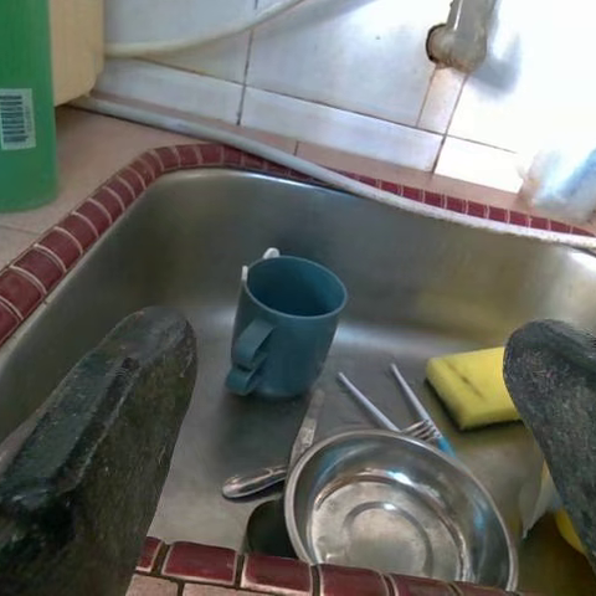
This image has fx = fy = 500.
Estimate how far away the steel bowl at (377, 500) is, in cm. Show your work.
Actual size ≈ 14.4 cm
Endpoints: (287, 488), (502, 517)
Size in pixels = sqrt((502 - 287)^2 + (517 - 488)^2) = 217 px
Distance = focal length * actual size / size in pixels = 500 * 14.4 / 217 = 33.2 cm
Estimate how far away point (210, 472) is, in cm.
33.3
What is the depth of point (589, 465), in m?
0.076
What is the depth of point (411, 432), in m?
0.409
